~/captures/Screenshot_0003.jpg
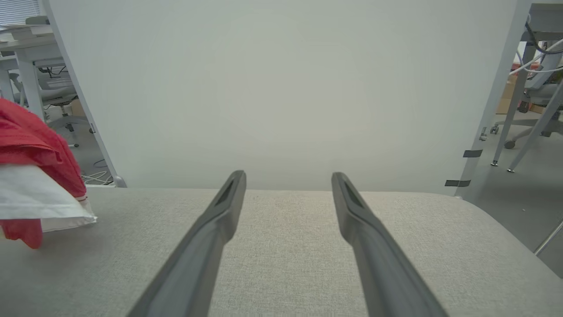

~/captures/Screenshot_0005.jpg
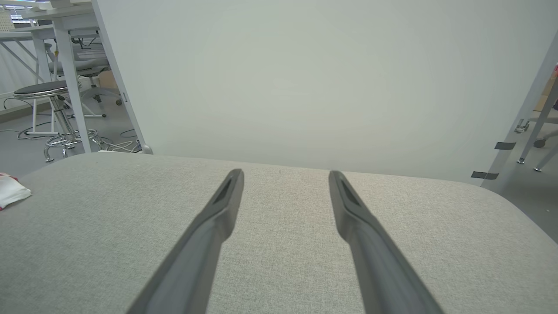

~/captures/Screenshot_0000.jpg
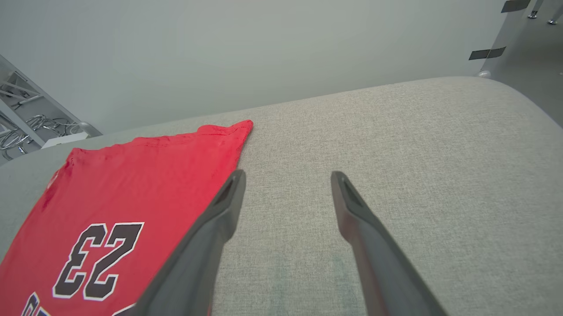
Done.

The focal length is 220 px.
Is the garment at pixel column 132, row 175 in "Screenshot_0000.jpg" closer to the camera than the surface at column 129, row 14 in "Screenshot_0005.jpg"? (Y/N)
Y.

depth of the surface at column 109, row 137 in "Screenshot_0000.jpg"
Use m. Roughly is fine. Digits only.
0.41

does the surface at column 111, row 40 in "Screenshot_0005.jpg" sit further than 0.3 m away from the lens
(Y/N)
Y.

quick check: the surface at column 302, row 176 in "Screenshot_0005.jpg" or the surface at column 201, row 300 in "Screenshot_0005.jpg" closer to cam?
surface at column 201, row 300 in "Screenshot_0005.jpg"

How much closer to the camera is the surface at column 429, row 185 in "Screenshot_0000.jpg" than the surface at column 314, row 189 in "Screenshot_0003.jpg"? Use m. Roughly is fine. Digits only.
0.48

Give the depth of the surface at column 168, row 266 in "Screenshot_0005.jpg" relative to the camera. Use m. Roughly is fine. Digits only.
0.06

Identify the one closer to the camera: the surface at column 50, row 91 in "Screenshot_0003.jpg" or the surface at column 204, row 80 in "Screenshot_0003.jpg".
surface at column 204, row 80 in "Screenshot_0003.jpg"

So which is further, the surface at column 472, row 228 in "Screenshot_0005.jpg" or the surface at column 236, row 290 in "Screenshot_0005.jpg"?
surface at column 472, row 228 in "Screenshot_0005.jpg"

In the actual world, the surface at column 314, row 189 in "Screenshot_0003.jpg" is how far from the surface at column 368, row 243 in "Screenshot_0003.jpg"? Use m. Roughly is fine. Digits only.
0.63

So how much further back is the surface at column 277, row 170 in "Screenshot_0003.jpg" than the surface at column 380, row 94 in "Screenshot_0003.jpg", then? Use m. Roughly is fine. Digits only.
0.15

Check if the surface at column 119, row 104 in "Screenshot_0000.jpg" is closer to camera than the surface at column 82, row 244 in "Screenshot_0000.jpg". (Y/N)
N.

